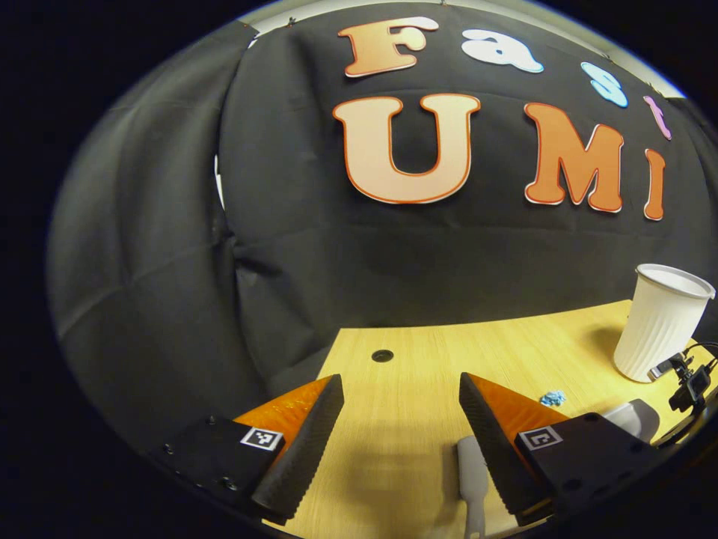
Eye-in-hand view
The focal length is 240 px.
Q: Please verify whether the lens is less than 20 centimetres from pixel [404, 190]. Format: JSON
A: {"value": false}
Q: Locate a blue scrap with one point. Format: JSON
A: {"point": [552, 397]}
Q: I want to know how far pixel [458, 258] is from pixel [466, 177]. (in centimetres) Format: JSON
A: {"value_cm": 20.0}
